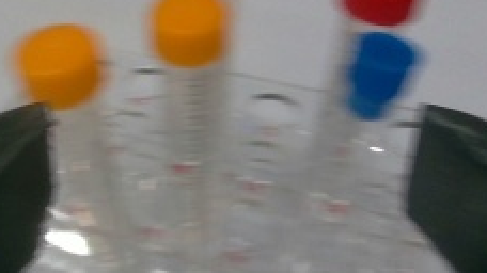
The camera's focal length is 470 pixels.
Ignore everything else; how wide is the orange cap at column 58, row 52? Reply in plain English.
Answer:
I'd estimate 17 millimeters.
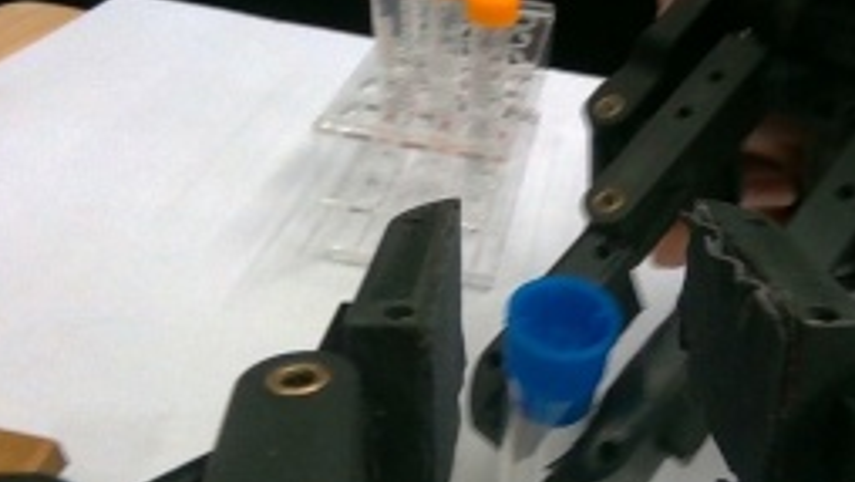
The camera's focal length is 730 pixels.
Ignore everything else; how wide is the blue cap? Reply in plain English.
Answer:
I'd estimate 14 millimeters.
